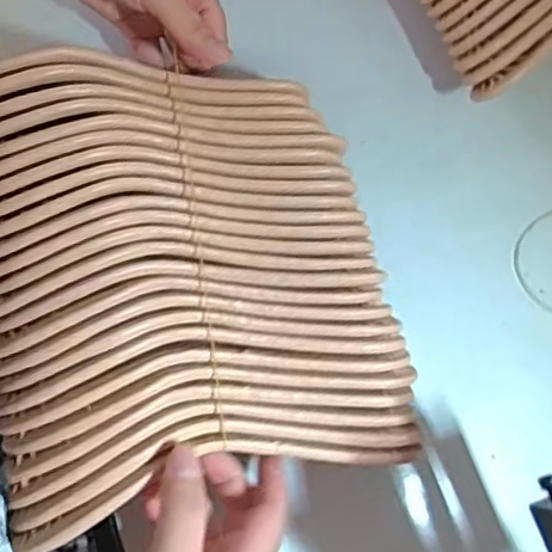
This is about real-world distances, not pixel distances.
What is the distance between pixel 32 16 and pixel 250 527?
36.0 cm

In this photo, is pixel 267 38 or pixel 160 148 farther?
pixel 267 38

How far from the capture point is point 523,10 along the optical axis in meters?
0.44

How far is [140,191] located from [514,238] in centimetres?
25.2

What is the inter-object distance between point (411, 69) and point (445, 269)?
14.8cm

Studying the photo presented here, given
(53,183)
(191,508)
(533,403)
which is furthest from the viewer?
(533,403)

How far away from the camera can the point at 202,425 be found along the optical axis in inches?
14.67

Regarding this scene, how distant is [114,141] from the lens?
388 millimetres

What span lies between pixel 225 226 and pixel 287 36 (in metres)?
0.17

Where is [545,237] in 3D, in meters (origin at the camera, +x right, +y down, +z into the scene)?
(0.175, -0.028, 0.488)

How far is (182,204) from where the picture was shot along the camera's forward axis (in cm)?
39.9

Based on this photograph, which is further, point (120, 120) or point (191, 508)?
point (120, 120)

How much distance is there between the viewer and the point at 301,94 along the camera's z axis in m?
0.43

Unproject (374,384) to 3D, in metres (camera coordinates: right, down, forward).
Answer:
(0.052, 0.057, 0.402)

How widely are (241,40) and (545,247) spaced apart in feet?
0.81

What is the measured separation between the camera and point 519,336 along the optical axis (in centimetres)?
47.0

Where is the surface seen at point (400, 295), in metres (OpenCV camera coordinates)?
(0.079, 0.011, 0.472)

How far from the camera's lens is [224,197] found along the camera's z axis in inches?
16.05

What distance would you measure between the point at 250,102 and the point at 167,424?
0.634ft

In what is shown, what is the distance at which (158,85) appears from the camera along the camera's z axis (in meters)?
0.41

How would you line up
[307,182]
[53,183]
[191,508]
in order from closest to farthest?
[191,508]
[53,183]
[307,182]

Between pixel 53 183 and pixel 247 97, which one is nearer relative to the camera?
pixel 53 183

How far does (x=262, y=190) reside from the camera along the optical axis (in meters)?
0.41
